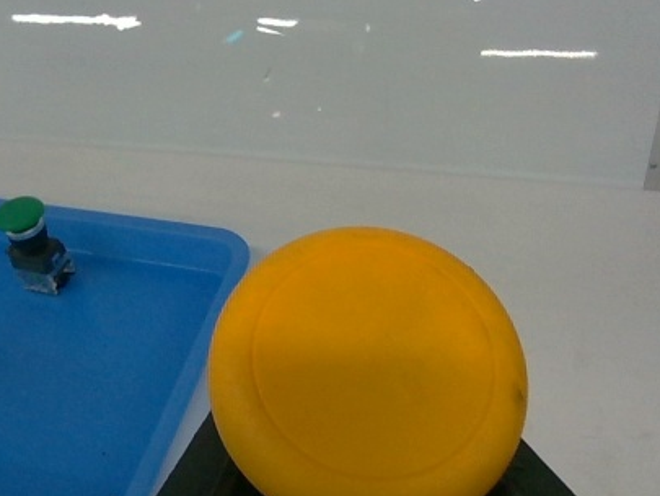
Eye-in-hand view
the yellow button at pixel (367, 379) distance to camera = 7.2 centimetres
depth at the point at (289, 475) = 6.8 centimetres
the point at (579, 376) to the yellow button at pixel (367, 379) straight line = 42.2 centimetres
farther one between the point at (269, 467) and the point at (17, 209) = the point at (17, 209)
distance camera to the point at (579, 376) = 45.3 centimetres
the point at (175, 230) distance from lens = 51.6 centimetres
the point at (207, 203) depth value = 59.0 centimetres
